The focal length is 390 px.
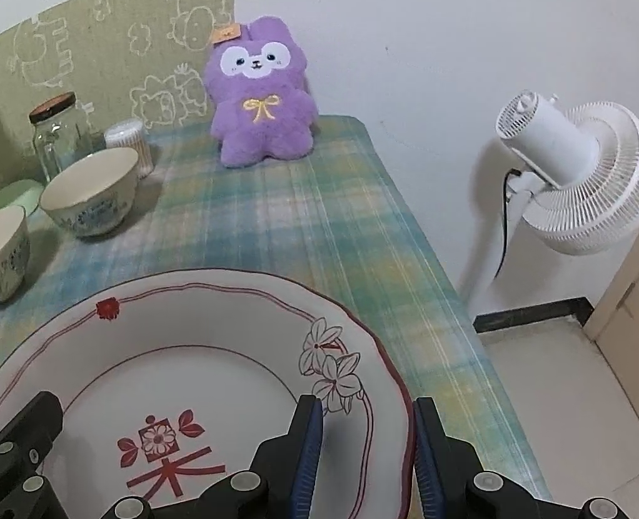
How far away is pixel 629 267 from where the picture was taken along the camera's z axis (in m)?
0.889

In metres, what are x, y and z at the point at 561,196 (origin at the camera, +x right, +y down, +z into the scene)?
(0.379, -0.114, 0.523)

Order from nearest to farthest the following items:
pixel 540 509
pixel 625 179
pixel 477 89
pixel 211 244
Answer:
pixel 540 509 < pixel 211 244 < pixel 625 179 < pixel 477 89

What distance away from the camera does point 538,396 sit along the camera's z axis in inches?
37.68

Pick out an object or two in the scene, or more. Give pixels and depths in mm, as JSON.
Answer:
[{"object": "white fan", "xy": [579, 169], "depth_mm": 484}]

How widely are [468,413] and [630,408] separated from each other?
1162mm

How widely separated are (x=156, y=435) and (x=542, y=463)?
3.459 feet

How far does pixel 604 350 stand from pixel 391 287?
3.855ft

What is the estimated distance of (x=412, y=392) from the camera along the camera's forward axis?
23.7cm

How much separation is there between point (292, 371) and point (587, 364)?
1.275m

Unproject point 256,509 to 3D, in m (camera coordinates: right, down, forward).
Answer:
(-0.015, 0.052, 0.069)

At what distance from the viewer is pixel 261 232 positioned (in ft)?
1.214

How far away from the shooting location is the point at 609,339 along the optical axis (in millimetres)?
990

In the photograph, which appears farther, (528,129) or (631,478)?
(631,478)

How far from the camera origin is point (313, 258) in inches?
13.35

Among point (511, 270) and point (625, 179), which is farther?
point (511, 270)

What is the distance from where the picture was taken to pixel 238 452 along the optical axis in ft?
0.417

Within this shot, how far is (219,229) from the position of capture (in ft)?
1.244
